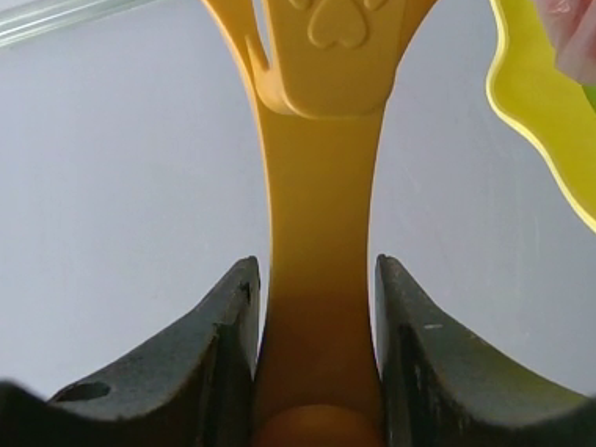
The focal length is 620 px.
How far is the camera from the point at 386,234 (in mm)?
634

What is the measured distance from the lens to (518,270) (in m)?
0.604

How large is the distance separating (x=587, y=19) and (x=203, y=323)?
0.091 m

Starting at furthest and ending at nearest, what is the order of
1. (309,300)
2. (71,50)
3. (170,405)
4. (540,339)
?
1. (71,50)
2. (540,339)
3. (309,300)
4. (170,405)

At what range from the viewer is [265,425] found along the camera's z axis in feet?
0.378

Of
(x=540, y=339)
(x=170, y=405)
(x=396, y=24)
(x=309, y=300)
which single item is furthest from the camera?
(x=540, y=339)

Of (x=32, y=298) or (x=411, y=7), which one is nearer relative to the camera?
(x=411, y=7)

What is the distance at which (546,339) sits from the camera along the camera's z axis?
587 millimetres

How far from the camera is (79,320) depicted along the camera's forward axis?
2.178 ft

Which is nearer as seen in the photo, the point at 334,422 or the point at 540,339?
the point at 334,422

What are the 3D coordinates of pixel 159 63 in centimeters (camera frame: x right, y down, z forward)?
(-16.3, -18.8, 72.1)

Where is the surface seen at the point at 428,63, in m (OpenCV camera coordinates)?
(0.145, -0.178, 0.667)

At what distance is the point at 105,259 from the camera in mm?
676

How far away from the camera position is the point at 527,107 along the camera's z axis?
1.429ft

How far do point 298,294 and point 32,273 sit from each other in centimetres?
64.0

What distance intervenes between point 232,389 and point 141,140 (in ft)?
2.127

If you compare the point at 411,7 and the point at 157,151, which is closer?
the point at 411,7

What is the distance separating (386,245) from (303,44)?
1.808 ft

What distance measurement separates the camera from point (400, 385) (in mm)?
100

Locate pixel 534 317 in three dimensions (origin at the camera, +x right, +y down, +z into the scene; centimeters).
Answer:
(23.0, 9.2, 59.3)

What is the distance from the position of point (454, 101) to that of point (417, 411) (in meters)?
0.609

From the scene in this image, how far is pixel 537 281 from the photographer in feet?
1.965

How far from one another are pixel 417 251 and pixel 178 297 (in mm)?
254
